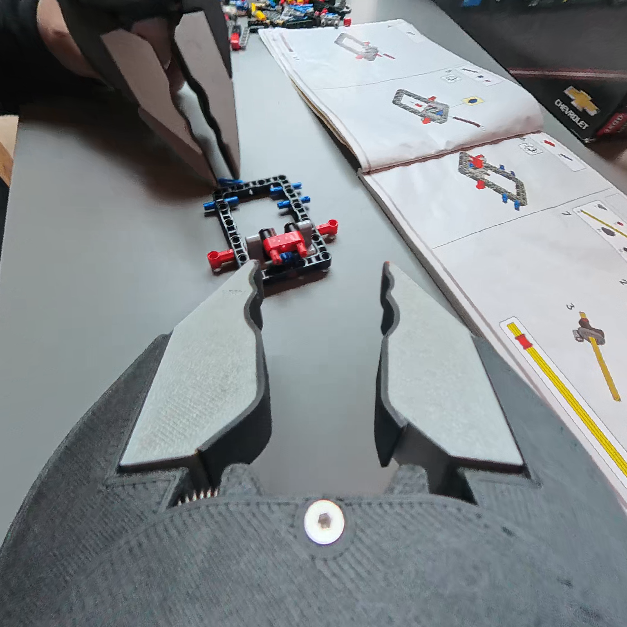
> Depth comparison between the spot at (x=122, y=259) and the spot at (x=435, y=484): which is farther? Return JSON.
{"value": "spot at (x=122, y=259)"}
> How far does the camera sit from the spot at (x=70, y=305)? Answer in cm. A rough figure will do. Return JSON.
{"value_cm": 19}
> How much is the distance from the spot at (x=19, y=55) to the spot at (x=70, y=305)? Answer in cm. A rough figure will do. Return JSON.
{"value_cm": 22}
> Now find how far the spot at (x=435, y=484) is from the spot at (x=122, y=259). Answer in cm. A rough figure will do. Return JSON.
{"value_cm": 21}
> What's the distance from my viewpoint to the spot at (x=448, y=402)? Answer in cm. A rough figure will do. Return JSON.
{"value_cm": 7}
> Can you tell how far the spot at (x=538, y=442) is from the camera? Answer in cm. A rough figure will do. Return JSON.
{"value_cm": 7}
